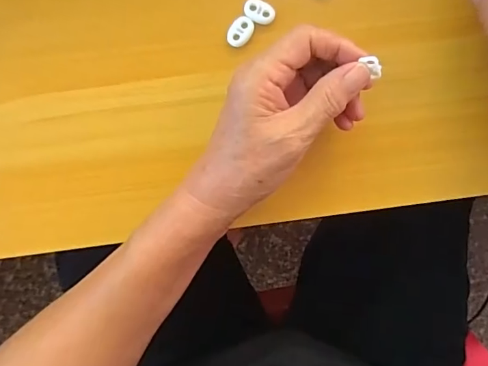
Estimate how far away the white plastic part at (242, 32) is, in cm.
32.1
